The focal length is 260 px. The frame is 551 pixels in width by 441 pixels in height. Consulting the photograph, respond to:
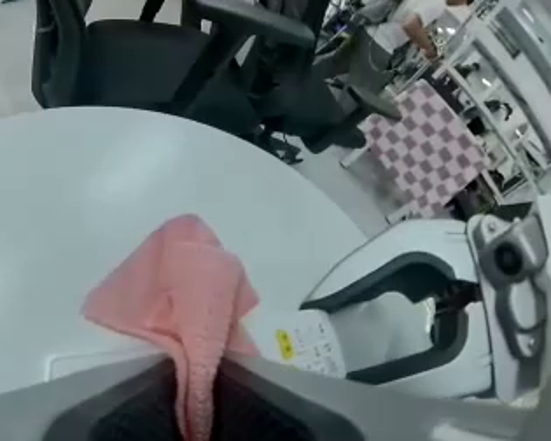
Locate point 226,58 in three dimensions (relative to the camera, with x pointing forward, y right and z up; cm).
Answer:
(44.7, -7.7, 30.4)

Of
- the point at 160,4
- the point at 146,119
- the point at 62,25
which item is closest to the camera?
the point at 146,119

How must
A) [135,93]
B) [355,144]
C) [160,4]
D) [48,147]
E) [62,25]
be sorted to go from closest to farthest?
[48,147]
[62,25]
[135,93]
[160,4]
[355,144]

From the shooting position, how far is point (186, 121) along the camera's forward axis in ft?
0.71

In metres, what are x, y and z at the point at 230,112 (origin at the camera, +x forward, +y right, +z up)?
(0.671, -0.111, 0.287)

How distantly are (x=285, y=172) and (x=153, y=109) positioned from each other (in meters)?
0.42

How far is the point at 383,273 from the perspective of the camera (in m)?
0.16

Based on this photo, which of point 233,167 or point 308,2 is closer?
point 233,167

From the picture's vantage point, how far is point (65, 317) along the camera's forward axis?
98 mm

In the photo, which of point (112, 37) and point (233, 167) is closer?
point (233, 167)

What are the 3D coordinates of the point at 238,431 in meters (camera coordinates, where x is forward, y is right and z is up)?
(0.082, -0.009, -0.078)

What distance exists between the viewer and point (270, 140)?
1.28 metres

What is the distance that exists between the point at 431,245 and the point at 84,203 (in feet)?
0.68

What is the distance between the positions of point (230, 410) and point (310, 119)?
0.91 m

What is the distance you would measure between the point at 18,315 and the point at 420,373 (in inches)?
8.36

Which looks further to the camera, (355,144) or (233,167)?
(355,144)

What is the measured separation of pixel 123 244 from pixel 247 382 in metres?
0.11

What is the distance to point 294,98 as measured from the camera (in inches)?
33.07

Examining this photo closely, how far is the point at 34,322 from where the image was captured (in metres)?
0.09

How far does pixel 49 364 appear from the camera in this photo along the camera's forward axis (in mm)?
84

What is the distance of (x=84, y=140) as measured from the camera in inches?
5.84

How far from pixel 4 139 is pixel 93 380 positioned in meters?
0.17

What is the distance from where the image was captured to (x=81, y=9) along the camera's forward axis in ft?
0.98
